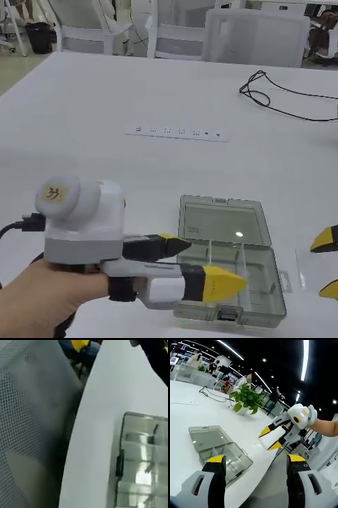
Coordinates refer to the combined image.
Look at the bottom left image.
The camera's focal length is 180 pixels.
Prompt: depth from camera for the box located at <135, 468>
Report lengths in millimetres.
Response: It's roughly 253 millimetres from the lens.

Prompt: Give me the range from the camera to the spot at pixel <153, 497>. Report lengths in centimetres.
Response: I'd say 22.5 centimetres.

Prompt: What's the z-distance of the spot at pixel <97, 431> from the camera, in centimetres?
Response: Its depth is about 29.6 centimetres.

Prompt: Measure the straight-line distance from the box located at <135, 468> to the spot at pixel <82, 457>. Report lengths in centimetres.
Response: 8.2 centimetres

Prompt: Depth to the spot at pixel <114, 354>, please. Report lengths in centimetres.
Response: Somewhere near 41.5 centimetres.

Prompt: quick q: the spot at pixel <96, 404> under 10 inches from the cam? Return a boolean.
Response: false

